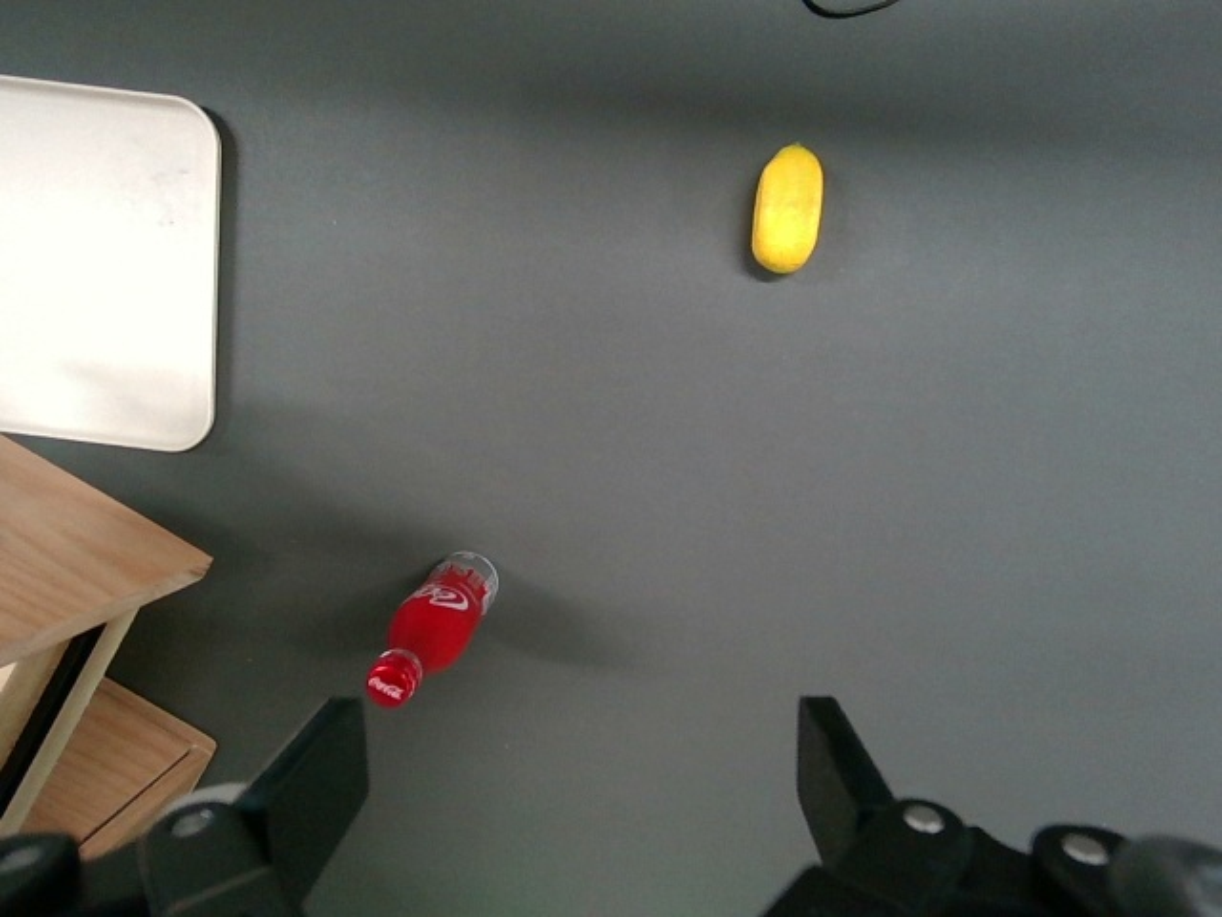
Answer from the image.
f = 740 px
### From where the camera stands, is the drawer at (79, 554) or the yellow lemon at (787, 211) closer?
the drawer

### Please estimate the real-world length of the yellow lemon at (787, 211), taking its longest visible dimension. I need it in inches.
approximately 3.6 in

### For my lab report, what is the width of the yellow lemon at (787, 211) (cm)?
approximately 4.8 cm

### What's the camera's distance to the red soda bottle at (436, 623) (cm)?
approximately 47.9 cm

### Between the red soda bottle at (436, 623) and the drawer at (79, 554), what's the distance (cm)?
approximately 19.8 cm

